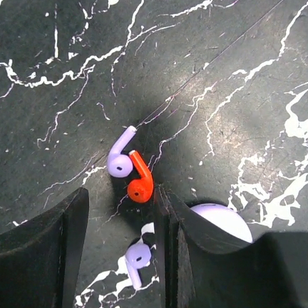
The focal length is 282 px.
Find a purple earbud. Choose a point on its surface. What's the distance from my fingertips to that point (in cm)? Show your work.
Where the fingertips would meet: pixel (120, 192), depth ≈ 14.9 cm
Purple earbud: pixel (119, 157), depth ≈ 17.2 cm
Forward = object depth - fingertip depth = 17.2 - 14.9 = 2.3 cm
Right of the fingertips ≈ -0.2 cm
Down from the fingertips ≈ -1.9 cm
Straight-line distance = √(forward² + right² + down²) = √(2.3² + (-0.2)² + (-1.9)²) = 3.0 cm
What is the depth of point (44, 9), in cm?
17.5
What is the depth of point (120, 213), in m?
0.189
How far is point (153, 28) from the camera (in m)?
0.169
